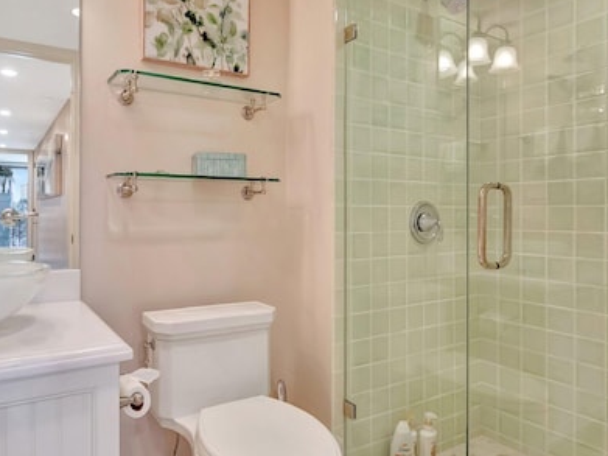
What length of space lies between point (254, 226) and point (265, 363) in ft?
1.88

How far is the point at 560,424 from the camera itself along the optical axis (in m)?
2.00

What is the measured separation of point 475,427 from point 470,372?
26 centimetres

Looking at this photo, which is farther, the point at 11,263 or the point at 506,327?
the point at 506,327

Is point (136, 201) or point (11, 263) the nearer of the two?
point (11, 263)

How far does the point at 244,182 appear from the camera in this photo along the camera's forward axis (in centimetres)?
184

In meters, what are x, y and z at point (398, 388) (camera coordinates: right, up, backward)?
(0.39, -0.68, -1.91)

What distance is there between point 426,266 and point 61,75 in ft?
5.41

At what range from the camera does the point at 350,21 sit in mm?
1786

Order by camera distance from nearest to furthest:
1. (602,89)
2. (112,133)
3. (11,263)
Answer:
(11,263)
(112,133)
(602,89)

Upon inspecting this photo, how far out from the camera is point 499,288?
216 cm

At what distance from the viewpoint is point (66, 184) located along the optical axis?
142cm

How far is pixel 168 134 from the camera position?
1637 millimetres

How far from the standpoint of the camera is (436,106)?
193cm

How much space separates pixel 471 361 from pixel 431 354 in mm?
273

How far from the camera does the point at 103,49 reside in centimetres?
149

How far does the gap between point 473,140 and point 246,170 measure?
1.06m

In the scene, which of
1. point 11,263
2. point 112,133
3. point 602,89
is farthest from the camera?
point 602,89

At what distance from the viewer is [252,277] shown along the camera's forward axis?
6.15 ft

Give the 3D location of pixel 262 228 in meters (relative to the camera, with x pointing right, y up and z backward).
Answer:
(-0.20, 0.00, -1.90)

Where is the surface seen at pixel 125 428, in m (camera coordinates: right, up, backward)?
(-0.68, -0.75, -1.57)

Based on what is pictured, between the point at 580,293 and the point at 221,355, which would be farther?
the point at 580,293

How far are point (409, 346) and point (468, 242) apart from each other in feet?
1.71
